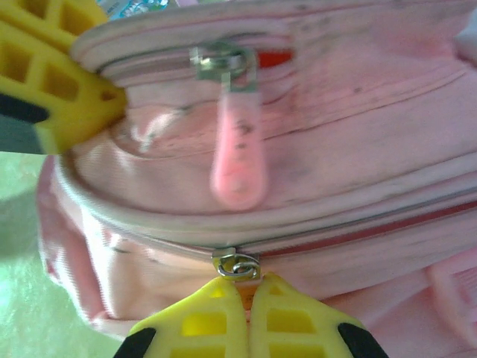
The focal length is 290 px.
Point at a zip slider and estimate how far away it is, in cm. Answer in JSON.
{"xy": [239, 169], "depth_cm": 7.7}
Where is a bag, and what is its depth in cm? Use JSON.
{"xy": [310, 148], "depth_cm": 8.4}
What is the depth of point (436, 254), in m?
0.090
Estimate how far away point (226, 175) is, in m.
0.078
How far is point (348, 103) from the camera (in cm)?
8.5
